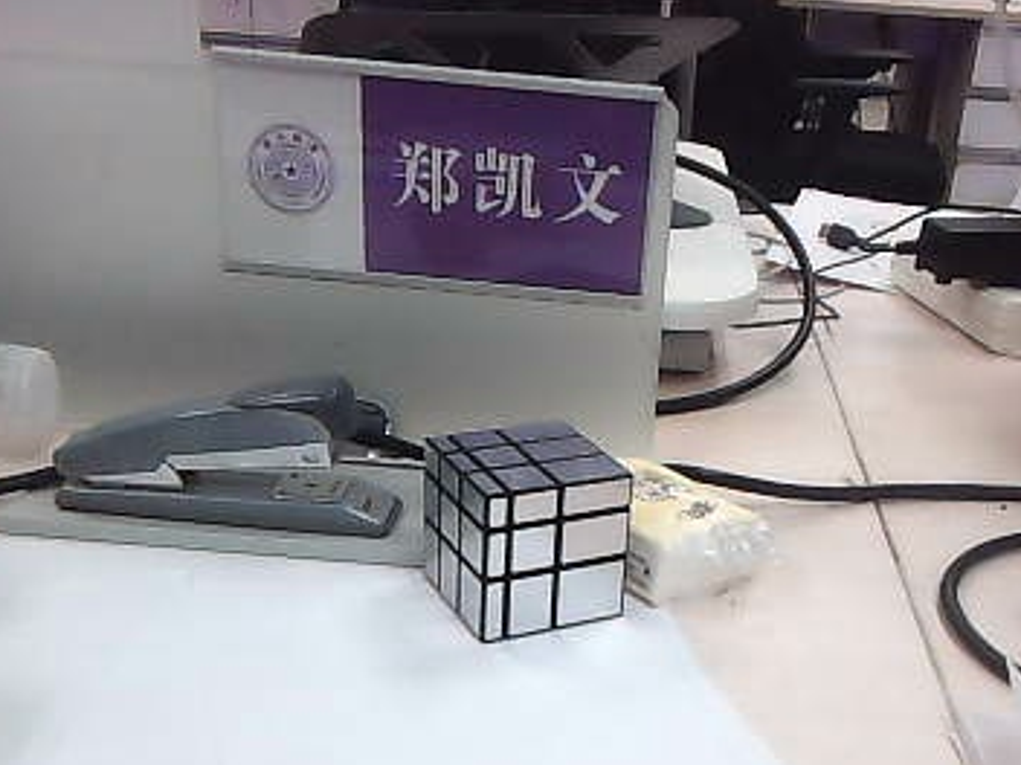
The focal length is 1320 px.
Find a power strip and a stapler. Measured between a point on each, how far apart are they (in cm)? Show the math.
Power strip: pixel (1007, 320), depth ≈ 80.3 cm
Stapler: pixel (247, 459), depth ≈ 52.7 cm
Difference across the image ≈ 40.6 cm
Depth difference = 80.3 - 52.7 = 27.6 cm
Total distance = sqrt(difference across the image^2 + depth difference^2) = sqrt(40.6^2 + 27.6^2) = 49.1 cm
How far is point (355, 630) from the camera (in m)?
0.47
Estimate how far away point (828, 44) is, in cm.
386.2
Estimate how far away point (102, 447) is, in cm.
52.8
